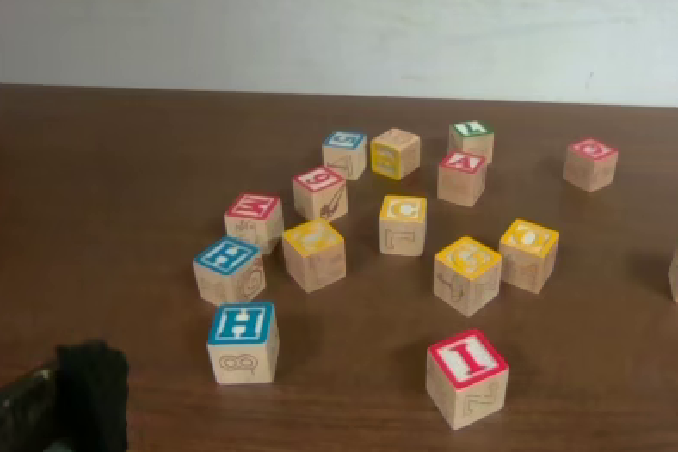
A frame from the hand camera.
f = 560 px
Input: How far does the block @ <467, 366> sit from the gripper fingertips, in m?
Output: 0.190 m
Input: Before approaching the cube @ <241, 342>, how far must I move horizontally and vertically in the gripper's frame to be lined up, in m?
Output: left: 0.080 m; down: 0.131 m
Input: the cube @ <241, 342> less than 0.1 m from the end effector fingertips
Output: nope
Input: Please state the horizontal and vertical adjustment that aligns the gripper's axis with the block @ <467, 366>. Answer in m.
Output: right: 0.033 m; down: 0.134 m
